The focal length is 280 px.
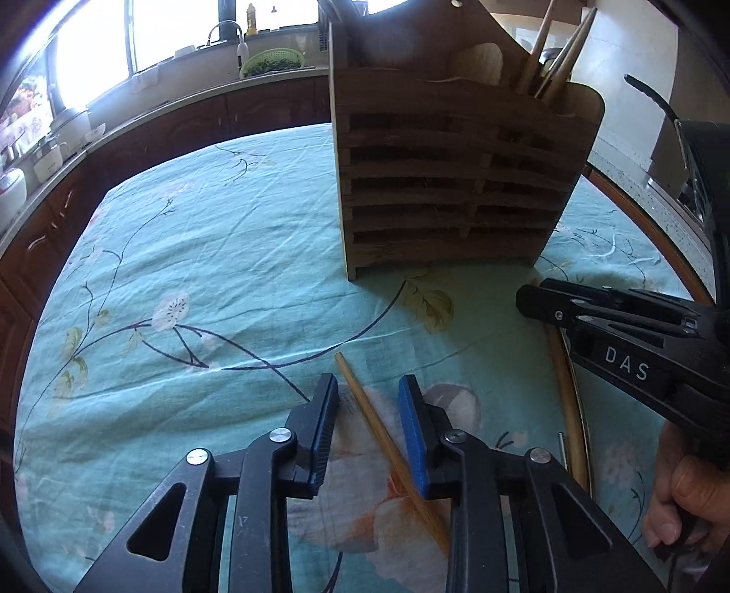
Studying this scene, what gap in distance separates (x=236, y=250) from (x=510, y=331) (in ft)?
0.61

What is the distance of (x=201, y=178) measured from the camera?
0.25 meters

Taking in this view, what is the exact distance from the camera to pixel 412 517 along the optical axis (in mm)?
91

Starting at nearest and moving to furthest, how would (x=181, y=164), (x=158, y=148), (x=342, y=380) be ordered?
1. (x=342, y=380)
2. (x=181, y=164)
3. (x=158, y=148)

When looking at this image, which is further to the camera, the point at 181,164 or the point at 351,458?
the point at 181,164

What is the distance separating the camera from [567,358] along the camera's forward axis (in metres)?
0.13

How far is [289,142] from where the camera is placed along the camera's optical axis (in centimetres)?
30.3

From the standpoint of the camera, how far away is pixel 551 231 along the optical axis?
157mm

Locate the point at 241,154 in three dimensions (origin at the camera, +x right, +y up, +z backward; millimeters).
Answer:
(-162, 199, -287)

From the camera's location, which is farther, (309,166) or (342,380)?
(309,166)

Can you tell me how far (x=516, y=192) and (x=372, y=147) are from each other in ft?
0.28

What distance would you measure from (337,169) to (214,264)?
11.3cm

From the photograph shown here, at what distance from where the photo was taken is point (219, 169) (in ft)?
0.87

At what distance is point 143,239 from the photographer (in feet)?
0.62

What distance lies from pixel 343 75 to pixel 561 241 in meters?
0.22

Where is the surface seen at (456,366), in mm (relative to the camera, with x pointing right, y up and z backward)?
(43, -27, -133)

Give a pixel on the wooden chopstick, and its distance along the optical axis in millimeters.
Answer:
(392,451), 108 millimeters

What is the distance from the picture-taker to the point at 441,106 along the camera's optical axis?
0.09 meters
